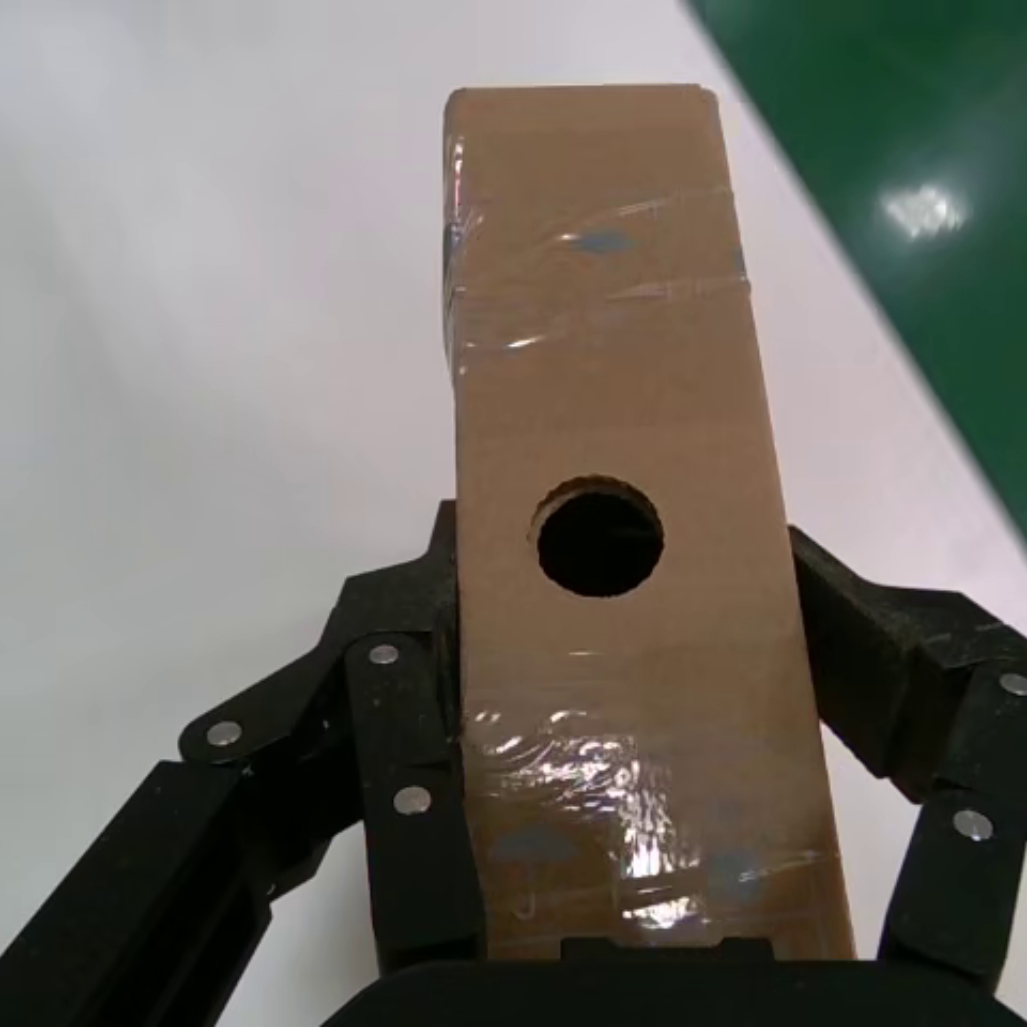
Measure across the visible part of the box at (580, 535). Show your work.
Physical span ≈ 4.7 cm
Edges: (459, 555), (782, 504)
Apparent span = √((782 − 459)² + (555 − 504)²) = 327 px
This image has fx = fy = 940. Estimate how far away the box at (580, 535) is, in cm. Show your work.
Depth = focal length × physical span / apparent span = 940 × 4.7 / 327 = 13.5 cm
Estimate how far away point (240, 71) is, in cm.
46.7
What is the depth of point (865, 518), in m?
0.427
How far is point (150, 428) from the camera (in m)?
0.395
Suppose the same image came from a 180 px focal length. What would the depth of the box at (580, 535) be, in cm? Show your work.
Depth = focal length × physical span / apparent span = 180 × 4.7 / 327 = 2.6 cm
